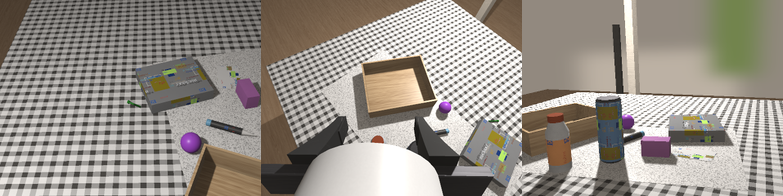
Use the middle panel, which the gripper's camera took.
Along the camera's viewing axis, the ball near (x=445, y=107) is 50.6 centimeters out.
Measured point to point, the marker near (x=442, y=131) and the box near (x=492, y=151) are 15.6 centimeters apart.
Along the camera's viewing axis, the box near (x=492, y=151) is 45.7 centimeters out.
